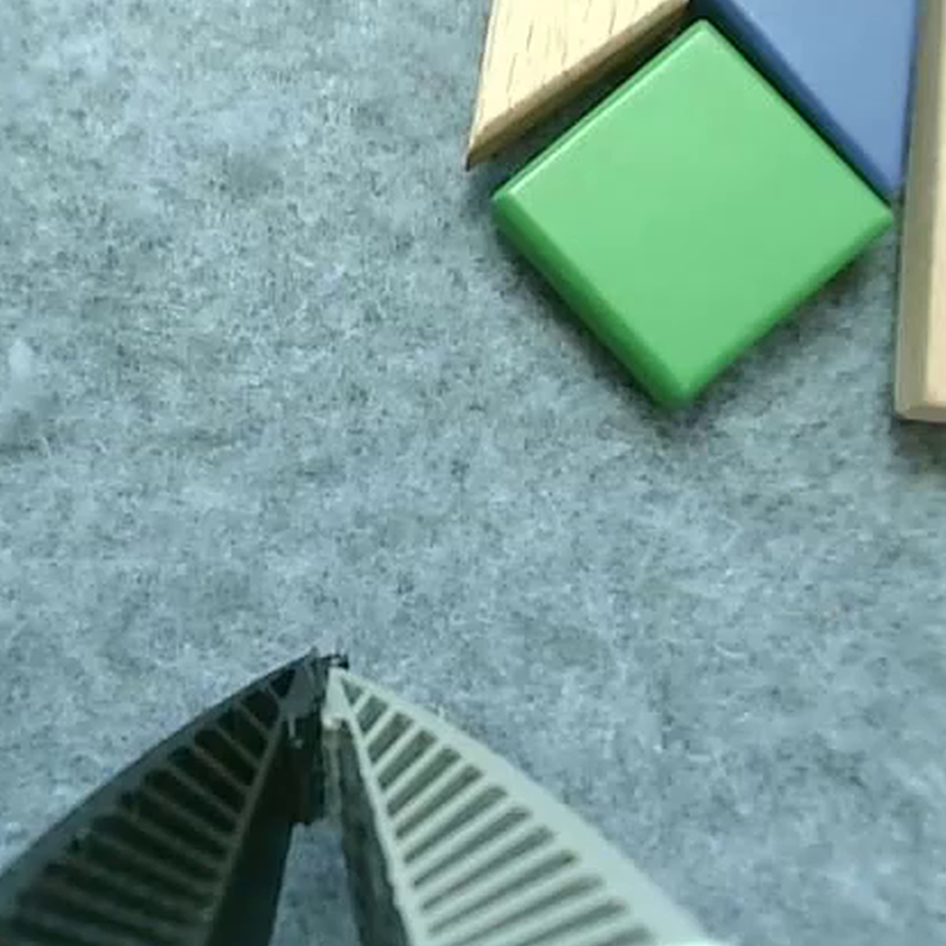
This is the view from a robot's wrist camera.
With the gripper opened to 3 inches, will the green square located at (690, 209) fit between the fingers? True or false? true
